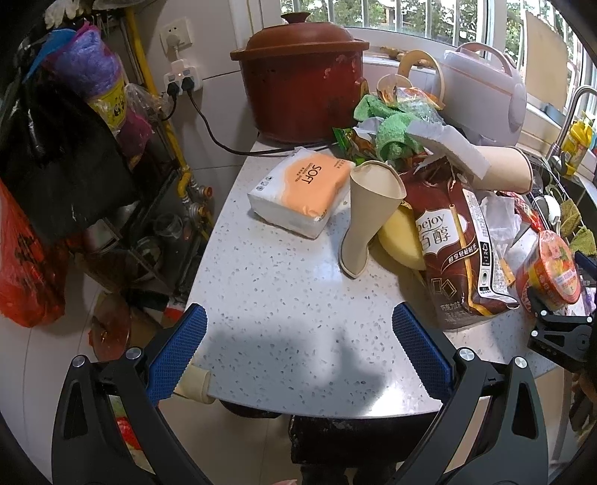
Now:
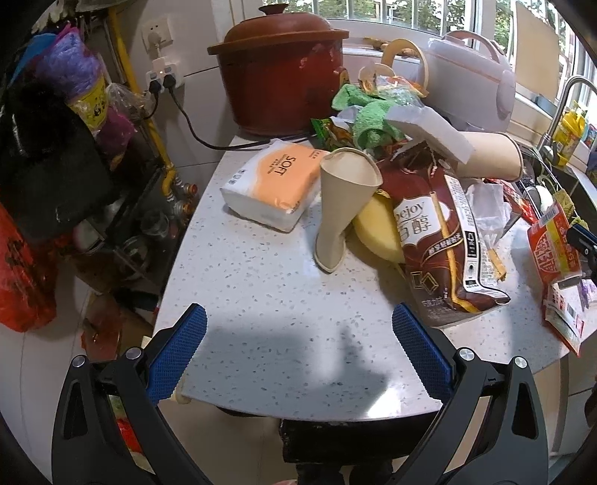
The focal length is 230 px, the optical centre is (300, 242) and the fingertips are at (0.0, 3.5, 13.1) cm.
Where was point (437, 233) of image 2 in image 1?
[455, 243]
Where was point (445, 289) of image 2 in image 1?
[463, 294]
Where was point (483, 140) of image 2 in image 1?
[497, 156]
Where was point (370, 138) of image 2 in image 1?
[392, 151]
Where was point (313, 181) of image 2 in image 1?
[338, 191]
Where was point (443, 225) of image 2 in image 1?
[461, 236]
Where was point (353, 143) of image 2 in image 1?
[376, 154]
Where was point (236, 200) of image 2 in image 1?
[263, 206]
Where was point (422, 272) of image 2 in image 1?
[441, 278]
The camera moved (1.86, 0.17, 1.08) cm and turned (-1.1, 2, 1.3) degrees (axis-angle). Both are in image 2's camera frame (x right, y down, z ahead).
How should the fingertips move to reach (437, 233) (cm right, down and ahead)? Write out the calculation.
Same point in image 1: (455, 243)
Lens distortion: too large to triangulate
Depth ~ 14.8 cm
Right of the camera ~ 10.1 cm
Down from the camera ~ -0.7 cm
From the fingertips = (right, down, depth) - fingertips = (10.1, -0.7, 14.8) - (0.0, 3.5, 13.1) = (10.1, -4.2, 1.7) cm
Between the fingers? no
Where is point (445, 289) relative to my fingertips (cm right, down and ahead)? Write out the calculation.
Same point in image 1: (463, 294)
Lens distortion: too large to triangulate
Depth ~ 13.1 cm
Right of the camera ~ 9.8 cm
Down from the camera ~ 3.1 cm
From the fingertips = (right, down, depth) - fingertips = (9.8, 3.1, 13.1) - (0.0, 3.5, 13.1) = (9.8, -0.4, 0.0) cm
Between the fingers? no
